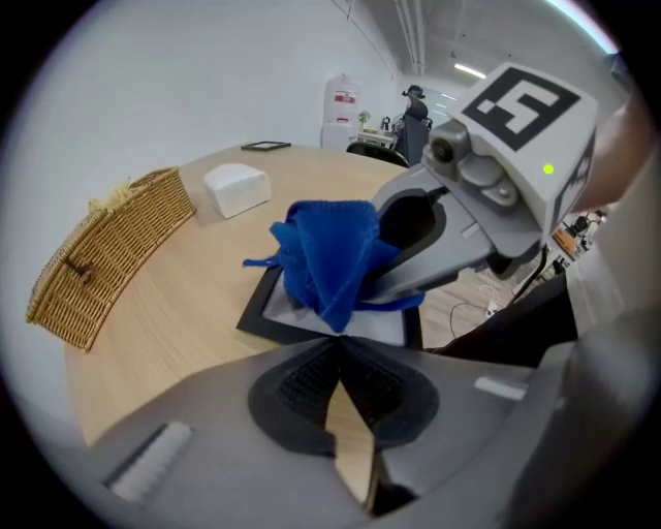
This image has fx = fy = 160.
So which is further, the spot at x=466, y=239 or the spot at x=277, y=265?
the spot at x=277, y=265
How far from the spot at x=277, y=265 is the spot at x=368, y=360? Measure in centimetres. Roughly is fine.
approximately 13 cm
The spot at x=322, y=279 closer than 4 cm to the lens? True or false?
false
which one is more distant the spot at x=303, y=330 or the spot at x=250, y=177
the spot at x=250, y=177
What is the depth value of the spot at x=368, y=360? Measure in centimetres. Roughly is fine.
approximately 8 cm
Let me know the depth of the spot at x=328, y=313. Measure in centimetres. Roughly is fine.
approximately 9 cm
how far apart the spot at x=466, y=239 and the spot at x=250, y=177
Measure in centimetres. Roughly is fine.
approximately 28 cm
